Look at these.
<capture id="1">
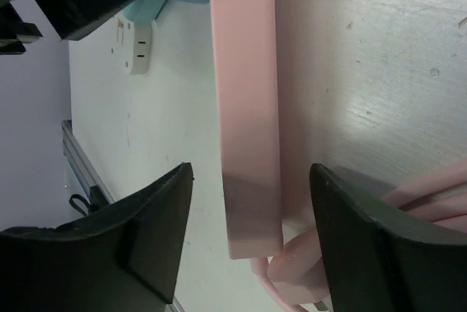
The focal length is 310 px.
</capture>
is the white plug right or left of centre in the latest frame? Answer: Left
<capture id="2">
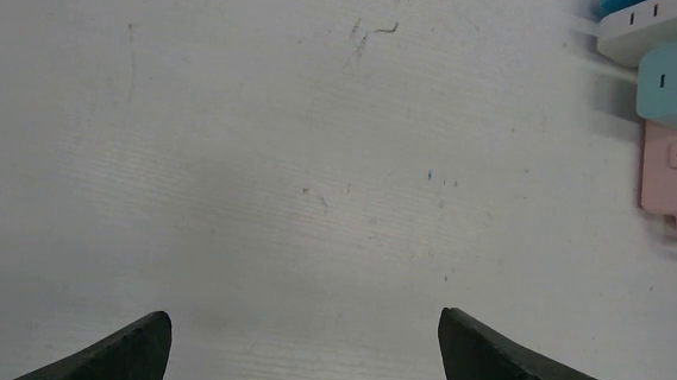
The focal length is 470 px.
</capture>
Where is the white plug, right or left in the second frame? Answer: Right
